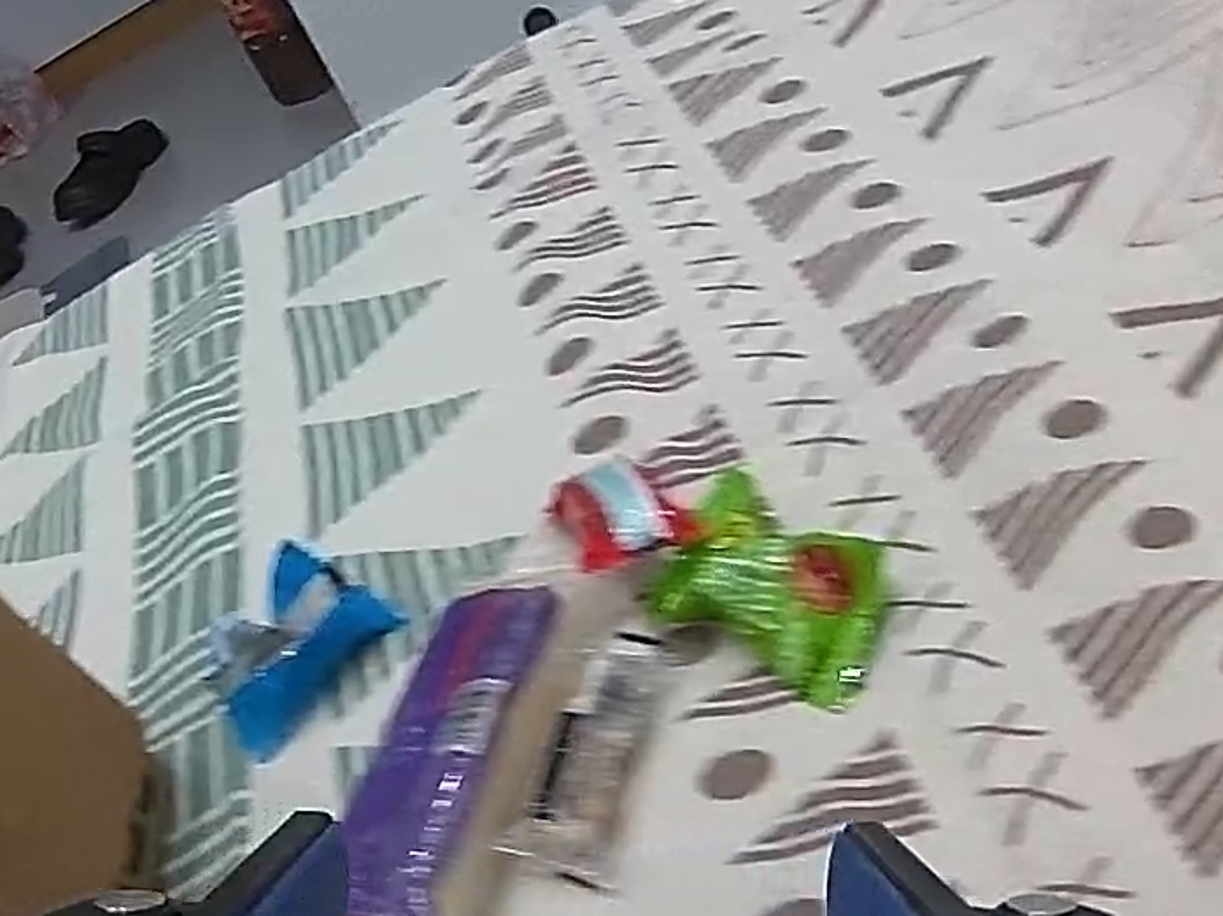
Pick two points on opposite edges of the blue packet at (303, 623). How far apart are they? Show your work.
Actual span ≈ 5.5 cm
Edges: (223, 706), (348, 578)
Span in the image = sqrt((348 - 223)^2 + (706 - 578)^2) = 179 px
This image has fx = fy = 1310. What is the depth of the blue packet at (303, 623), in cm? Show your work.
Depth = focal length * actual span / span in the image = 1310 * 5.5 / 179 = 40.3 cm
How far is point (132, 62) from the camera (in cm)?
254.6
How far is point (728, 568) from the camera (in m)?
0.328
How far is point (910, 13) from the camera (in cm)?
49.9
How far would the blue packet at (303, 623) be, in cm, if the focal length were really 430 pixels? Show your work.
Depth = focal length * actual span / span in the image = 430 * 5.5 / 179 = 13.2 cm
